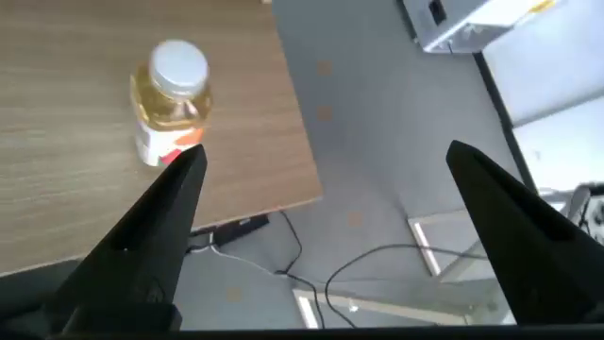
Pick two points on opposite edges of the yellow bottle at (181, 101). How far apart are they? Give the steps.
Real size ≈ 6.1 cm
Edge pixels: (134, 105), (211, 99)
Size in pixels = √((211 - 134)² + (105 - 99)²) = 77 px
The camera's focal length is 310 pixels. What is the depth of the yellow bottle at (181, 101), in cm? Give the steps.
Depth = focal length · real size / size in pixels = 310 · 6.1 / 77 = 24.6 cm
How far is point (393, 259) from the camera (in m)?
1.454
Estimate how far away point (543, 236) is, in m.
0.076
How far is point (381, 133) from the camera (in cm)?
161.2
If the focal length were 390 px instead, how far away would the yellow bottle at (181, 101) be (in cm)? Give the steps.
Depth = focal length · real size / size in pixels = 390 · 6.1 / 77 = 30.9 cm
